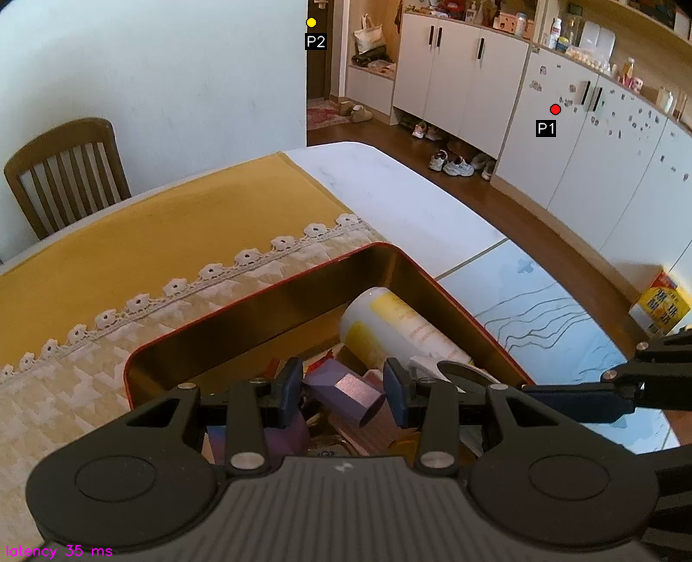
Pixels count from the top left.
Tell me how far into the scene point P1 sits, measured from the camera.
Approx. 1.209 metres

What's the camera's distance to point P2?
Approx. 1.991 metres

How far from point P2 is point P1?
Approx. 2.014 metres

